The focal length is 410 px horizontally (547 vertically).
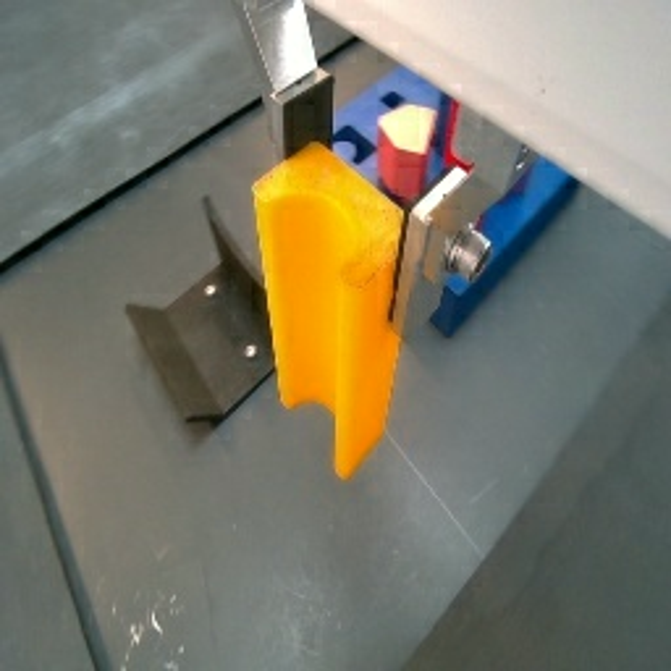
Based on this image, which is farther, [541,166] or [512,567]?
[541,166]

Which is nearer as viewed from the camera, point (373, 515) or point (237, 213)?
point (373, 515)

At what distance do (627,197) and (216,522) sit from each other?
326 mm

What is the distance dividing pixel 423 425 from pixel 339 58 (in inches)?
18.28

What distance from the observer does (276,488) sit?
13.35 inches

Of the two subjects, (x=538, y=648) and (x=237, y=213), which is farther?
(x=237, y=213)

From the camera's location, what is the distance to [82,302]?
43.7cm

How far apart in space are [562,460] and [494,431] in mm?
53

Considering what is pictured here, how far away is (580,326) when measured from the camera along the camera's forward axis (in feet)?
1.286

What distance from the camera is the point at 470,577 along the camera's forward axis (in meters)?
0.296

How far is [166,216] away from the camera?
48.9 centimetres

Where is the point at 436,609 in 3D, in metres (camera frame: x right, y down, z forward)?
(0.078, 0.147, 0.294)

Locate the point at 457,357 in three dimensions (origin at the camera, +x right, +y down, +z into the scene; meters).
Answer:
(0.121, 0.014, 0.384)

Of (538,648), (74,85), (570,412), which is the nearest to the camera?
(538,648)

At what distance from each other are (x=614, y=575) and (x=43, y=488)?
1.402 feet

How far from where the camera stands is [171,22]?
0.527m

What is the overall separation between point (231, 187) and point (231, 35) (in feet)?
0.585

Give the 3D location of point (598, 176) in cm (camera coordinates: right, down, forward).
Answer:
(4.2, -1.9, 6.2)

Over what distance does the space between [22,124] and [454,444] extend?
534 mm

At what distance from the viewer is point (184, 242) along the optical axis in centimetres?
46.8

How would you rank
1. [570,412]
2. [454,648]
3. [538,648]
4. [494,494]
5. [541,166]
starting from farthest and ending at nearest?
1. [541,166]
2. [570,412]
3. [494,494]
4. [454,648]
5. [538,648]

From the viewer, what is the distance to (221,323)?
0.407m

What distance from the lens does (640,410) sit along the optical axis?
314mm
